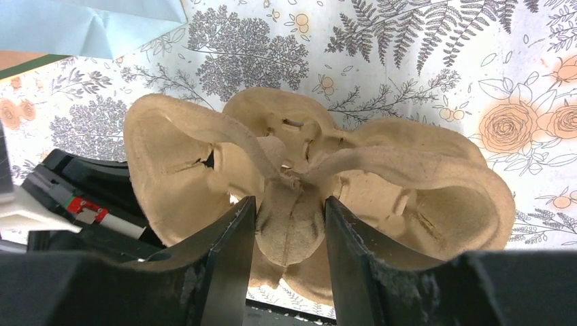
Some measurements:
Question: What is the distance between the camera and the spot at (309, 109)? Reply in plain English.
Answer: It's about 19.6 cm away.

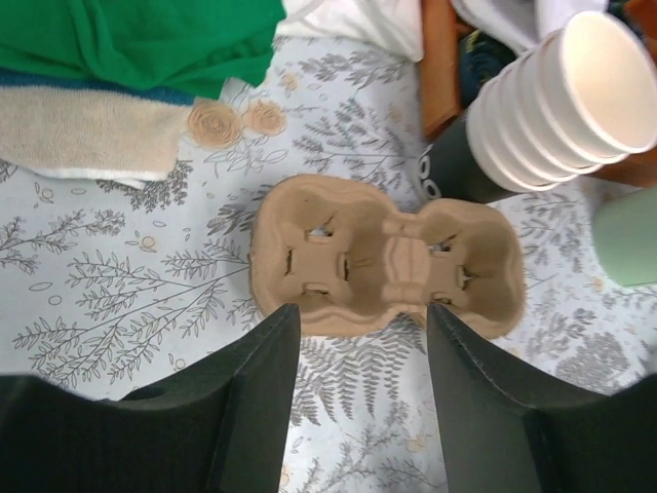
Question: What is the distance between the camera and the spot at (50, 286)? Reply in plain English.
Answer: It's about 28.3 cm away.

